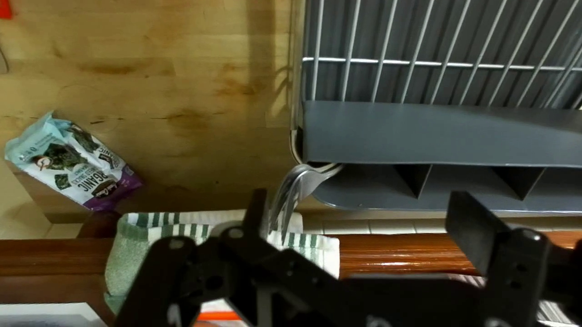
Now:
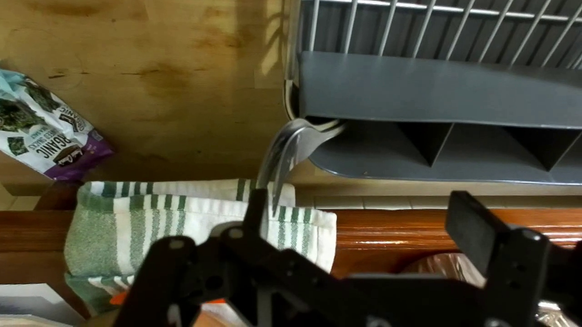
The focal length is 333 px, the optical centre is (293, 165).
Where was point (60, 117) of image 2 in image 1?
[99, 156]
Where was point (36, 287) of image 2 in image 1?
[77, 306]
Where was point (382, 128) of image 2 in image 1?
[376, 164]
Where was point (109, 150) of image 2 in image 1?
[139, 183]
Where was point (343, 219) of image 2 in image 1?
[346, 243]
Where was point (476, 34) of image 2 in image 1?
[455, 81]
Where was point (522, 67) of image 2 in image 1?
[498, 109]
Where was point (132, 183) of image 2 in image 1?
[161, 214]
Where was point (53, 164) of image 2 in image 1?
[91, 196]
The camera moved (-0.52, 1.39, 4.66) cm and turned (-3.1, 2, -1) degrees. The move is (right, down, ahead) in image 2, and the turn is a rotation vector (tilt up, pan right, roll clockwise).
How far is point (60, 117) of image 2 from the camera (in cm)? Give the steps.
In image 1: (99, 156)
Lens distortion: small
Without the rotation = (99, 156) rotated by (3.1, -2, 1) degrees = (83, 134)
Disparity in x = 83 - 60 = 23 px
Pixels from centre = 83 - 293 = -210 px
Depth = (focal length * move right - pixels from centre * move ahead) / disparity = (333 * (-0.52) - (-210) * 4.66) / 23 = (-173.16 - (-978.6)) / 23 = 805.44 / 23 = 35.0 cm
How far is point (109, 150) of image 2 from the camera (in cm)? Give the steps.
In image 1: (139, 183)
Lens distortion: small
Without the rotation = (139, 183) rotated by (3.1, -2, 1) degrees = (125, 162)
Disparity in x = 125 - 109 = 16 px
Pixels from centre = 125 - 293 = -168 px
Depth = (focal length * move right - pixels from centre * move ahead) / disparity = (333 * (-0.52) - (-168) * 4.66) / 16 = (-173.16 - (-782.88)) / 16 = 609.72 / 16 = 38.1 cm
